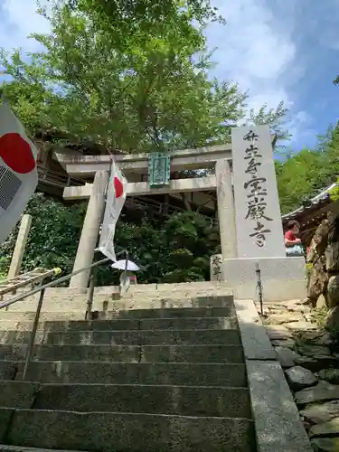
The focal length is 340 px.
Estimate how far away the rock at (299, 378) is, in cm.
304.3
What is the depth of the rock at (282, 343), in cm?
396.3
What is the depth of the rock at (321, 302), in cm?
493.8
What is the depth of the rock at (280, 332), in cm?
441.8
